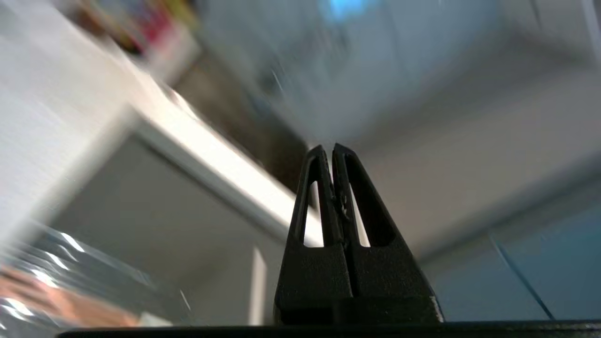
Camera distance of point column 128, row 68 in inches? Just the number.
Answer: 22.4
